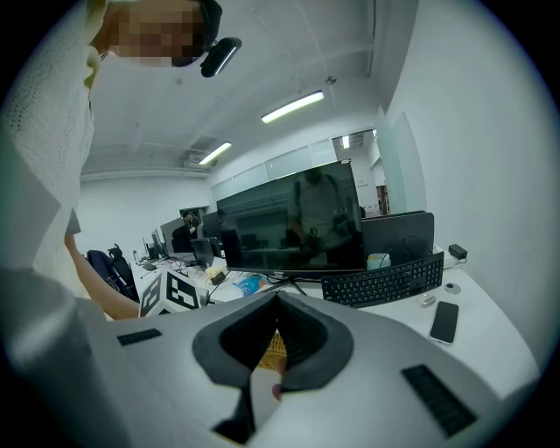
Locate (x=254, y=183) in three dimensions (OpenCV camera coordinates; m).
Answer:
(-0.674, -1.108, 3.327)

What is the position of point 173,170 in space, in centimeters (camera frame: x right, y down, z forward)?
(-300.0, -156.9, 297.6)

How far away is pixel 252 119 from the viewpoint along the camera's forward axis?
2815mm

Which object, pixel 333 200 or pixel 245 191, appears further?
pixel 245 191

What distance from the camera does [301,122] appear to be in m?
2.44

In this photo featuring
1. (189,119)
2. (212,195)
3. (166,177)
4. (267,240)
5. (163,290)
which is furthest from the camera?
(212,195)

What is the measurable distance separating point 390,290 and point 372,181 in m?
2.84

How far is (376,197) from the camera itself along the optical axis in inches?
94.57

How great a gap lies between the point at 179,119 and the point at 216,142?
1.37 m

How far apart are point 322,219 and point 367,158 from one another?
2.88 metres

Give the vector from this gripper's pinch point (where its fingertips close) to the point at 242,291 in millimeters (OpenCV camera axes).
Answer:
(-159, 243, 437)

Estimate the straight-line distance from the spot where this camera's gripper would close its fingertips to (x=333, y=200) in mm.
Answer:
360

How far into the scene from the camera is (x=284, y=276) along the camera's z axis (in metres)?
0.65

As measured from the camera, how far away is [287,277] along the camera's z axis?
0.64 m

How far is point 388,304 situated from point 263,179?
328.9 centimetres

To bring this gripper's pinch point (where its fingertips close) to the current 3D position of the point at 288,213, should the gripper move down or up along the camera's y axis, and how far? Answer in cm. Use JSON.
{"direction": "up", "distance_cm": 9.5}

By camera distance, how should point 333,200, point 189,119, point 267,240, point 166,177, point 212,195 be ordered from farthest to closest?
point 212,195, point 166,177, point 189,119, point 267,240, point 333,200

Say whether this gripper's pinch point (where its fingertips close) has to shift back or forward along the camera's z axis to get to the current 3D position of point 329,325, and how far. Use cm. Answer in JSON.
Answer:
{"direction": "back", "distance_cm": 5.5}

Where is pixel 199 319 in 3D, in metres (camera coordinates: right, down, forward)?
(-0.040, 0.047, 0.051)

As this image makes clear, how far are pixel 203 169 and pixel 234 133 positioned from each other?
1532 millimetres

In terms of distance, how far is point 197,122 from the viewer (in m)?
2.21

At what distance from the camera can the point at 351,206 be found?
370 mm

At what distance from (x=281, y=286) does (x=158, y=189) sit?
4297mm

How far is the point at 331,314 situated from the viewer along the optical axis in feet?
0.20

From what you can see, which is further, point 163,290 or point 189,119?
point 189,119

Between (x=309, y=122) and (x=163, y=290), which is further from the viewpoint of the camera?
(x=309, y=122)

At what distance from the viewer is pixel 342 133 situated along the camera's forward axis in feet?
7.16
